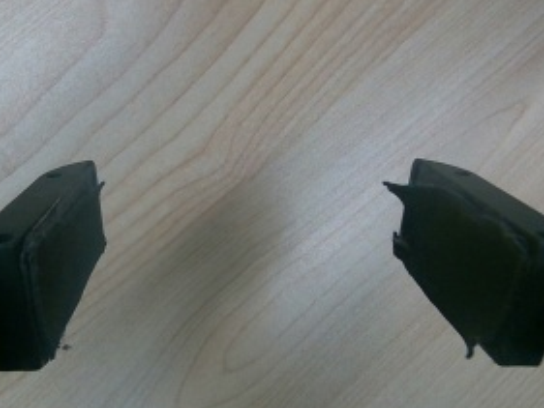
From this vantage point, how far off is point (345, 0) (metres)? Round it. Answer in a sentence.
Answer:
Along the camera's viewing axis, point (345, 0) is 0.16 m out.
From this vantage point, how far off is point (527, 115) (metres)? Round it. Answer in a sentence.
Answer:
Along the camera's viewing axis, point (527, 115) is 0.18 m out.
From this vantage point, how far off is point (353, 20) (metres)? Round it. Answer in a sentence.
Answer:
Along the camera's viewing axis, point (353, 20) is 0.16 m out.
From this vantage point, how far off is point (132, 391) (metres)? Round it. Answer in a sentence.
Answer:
Along the camera's viewing axis, point (132, 391) is 0.14 m out.
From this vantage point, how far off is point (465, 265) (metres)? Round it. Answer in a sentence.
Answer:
Along the camera's viewing axis, point (465, 265) is 0.09 m out.
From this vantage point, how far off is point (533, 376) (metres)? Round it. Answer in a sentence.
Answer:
Along the camera's viewing axis, point (533, 376) is 0.17 m out.
